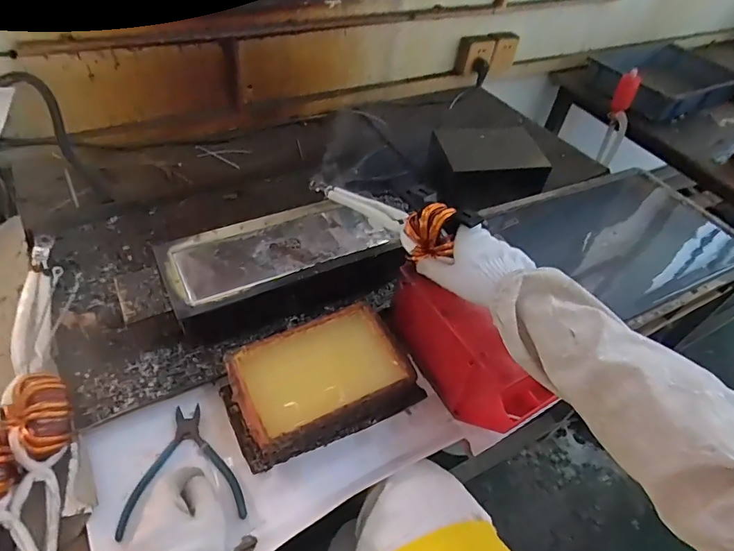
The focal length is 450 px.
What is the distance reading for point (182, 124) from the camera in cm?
99.6

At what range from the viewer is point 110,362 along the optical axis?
59.4cm

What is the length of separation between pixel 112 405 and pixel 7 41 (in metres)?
0.65

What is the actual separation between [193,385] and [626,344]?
1.604ft

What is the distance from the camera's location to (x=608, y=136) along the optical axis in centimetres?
144.8

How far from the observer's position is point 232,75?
98.0 centimetres

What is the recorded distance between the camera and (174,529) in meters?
0.42

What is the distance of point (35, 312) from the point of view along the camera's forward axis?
1.907ft

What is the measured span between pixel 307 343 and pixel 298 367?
1.43 inches

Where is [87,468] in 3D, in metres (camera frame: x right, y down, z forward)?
(-0.306, 0.211, 0.498)

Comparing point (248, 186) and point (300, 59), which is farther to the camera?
point (300, 59)

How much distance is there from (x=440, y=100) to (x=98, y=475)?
122.6 cm

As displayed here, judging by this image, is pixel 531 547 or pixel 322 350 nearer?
pixel 322 350

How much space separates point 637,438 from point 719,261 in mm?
1315

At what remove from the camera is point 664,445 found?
31.0 cm

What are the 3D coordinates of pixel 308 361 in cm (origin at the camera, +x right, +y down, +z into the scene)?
(-7.2, 10.6, 56.1)

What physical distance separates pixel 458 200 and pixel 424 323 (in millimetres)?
418

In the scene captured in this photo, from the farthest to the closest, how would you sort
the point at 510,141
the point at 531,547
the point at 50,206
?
1. the point at 531,547
2. the point at 510,141
3. the point at 50,206

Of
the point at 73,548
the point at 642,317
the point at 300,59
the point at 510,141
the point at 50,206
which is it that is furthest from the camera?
the point at 300,59

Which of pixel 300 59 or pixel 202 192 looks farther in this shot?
pixel 300 59

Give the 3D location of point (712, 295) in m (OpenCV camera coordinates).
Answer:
(0.658, 0.039, 0.863)

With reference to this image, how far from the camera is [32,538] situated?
0.45 m

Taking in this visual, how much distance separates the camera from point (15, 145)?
0.89 meters
